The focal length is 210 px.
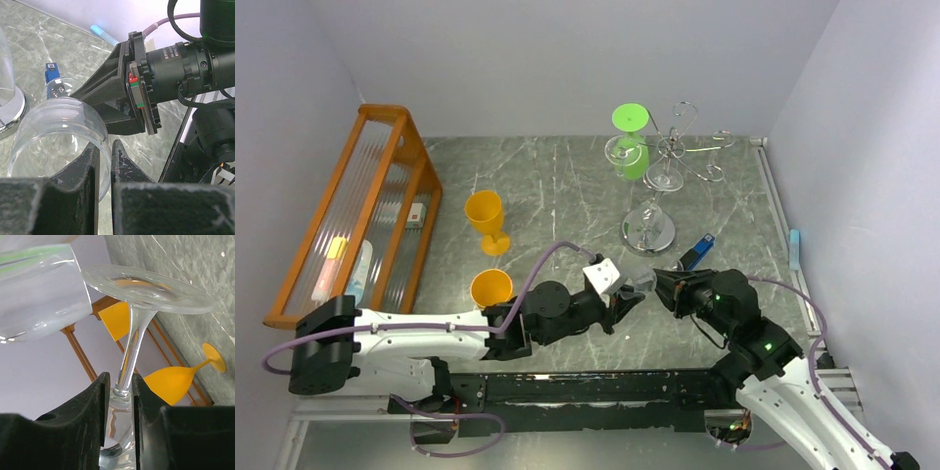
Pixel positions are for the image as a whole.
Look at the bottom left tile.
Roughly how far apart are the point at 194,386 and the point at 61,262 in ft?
2.026

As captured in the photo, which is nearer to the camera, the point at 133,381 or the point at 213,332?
the point at 133,381

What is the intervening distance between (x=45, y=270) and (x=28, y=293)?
0.020 meters

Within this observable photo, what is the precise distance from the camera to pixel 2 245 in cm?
63.7

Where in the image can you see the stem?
[132, 350]

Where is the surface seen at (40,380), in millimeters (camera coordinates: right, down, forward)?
(-334, 122, 937)

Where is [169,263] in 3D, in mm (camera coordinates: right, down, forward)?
(101, -172, 404)

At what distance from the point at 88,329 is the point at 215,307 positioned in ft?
2.254

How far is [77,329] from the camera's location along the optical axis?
3.167 feet

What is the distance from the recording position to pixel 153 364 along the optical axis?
2.825 ft

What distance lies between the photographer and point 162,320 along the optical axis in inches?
26.34

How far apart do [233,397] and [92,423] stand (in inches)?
18.91

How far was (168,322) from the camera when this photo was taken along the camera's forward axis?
615 mm

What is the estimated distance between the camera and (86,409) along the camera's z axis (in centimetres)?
8.3

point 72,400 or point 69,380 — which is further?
point 69,380

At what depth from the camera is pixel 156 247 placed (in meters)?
0.417

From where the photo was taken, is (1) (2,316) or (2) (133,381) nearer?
(2) (133,381)

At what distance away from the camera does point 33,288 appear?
0.496 ft
